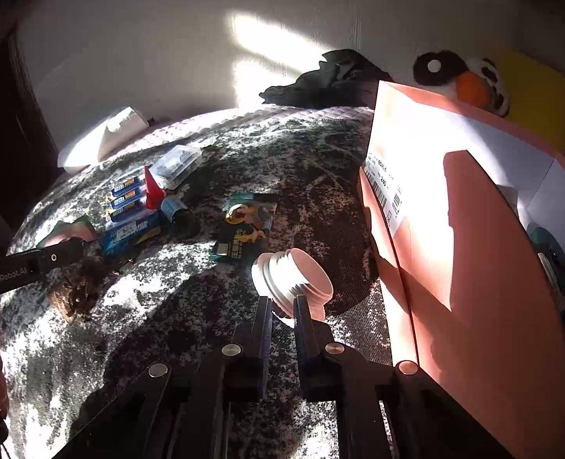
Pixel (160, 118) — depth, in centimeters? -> About 55 cm.
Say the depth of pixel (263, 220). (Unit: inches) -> About 9 in.
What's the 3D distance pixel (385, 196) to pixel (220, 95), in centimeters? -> About 53 cm.
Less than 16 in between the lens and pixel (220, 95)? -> Nope.
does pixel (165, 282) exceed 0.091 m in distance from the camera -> Yep.
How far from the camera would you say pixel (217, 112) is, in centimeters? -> About 47 cm.
